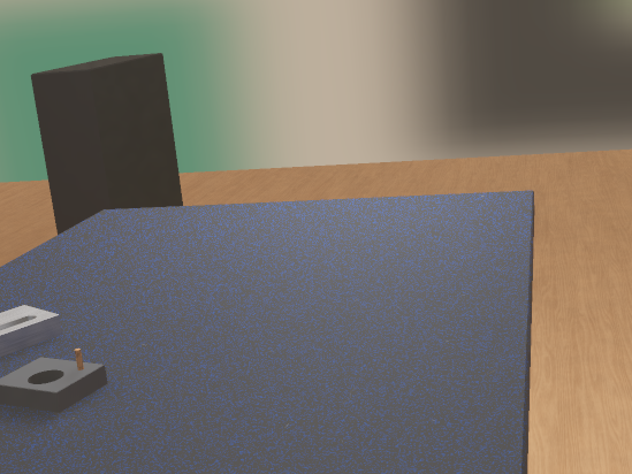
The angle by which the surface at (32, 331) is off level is 89°.
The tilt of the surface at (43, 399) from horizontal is 90°.
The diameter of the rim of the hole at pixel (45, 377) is 29 millimeters.
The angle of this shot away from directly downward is 76°.
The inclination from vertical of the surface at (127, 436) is 90°.
